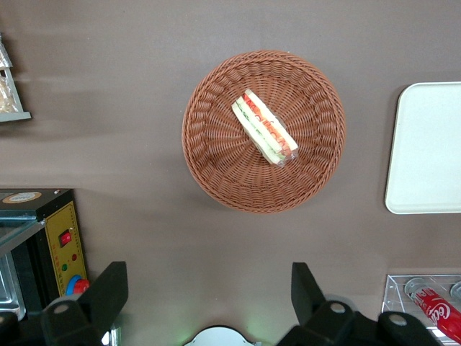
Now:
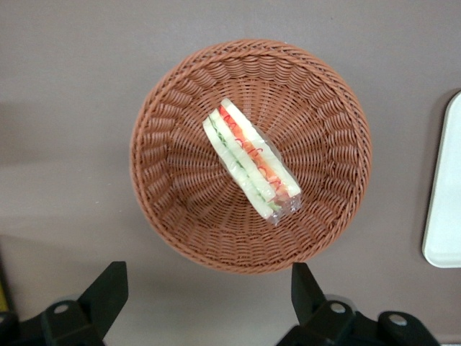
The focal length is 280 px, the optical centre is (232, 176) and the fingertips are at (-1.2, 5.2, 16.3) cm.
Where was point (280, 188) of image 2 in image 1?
[285, 145]
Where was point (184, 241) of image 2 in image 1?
[216, 189]
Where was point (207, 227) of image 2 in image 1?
[231, 182]
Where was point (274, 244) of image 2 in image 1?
[278, 194]
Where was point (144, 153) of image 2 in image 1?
[191, 126]
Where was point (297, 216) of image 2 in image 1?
[295, 175]
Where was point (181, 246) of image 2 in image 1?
[214, 192]
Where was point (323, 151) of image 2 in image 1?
[314, 127]
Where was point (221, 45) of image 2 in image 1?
[247, 53]
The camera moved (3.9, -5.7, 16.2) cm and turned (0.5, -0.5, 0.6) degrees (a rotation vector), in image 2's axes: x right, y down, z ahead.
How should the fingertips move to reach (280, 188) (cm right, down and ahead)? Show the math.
In image 1: (285, 145)
Lens distortion: small
Without the rotation = (285, 145) rotated by (-0.5, 0.5, -0.6) degrees = (287, 147)
Shift in y = 147 - 188 = -41 px
Pixels from centre = 147 - 176 = -29 px
Depth = (focal length * move down - pixels from centre * move ahead) / shift = (280 * (-5.7) - (-29) * 16.2) / (-41) = (-1596 - (-469.8)) / (-41) = -1126.2 / (-41) = 27.5 cm
Right of the camera = (x - centre x) * depth / focal length = (280 - 232) * 27.5 / 280 = 4.7 cm
Down from the camera = (y - centre y) * depth / focal length = (188 - 176) * 27.5 / 280 = 1.2 cm
From the fingertips = (right, down, depth) - fingertips = (4.7, 1.2, 27.5) - (-1.2, 5.2, 16.3) = (5.9, -4.0, 11.2) cm
Between the fingers? no
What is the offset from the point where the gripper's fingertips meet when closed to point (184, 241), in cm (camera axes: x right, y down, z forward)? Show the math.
In image 1: (216, 189)
Lens distortion: small
Without the rotation = (216, 189) rotated by (-0.5, 0.5, -0.6) degrees = (219, 192)
Shift in y = 192 - 241 = -49 px
Pixels from centre = 192 - 176 = 16 px
Depth = (focal length * move down - pixels from centre * move ahead) / shift = (280 * (-5.7) - 16 * 16.2) / (-49) = (-1596 - 259.2) / (-49) = -1855.2 / (-49) = 37.9 cm
Right of the camera = (x - centre x) * depth / focal length = (184 - 232) * 37.9 / 280 = -6.5 cm
Down from the camera = (y - centre y) * depth / focal length = (241 - 176) * 37.9 / 280 = 8.8 cm
From the fingertips = (right, down, depth) - fingertips = (-6.5, 8.8, 37.9) - (-1.2, 5.2, 16.3) = (-5.3, 3.6, 21.6) cm
Between the fingers? no
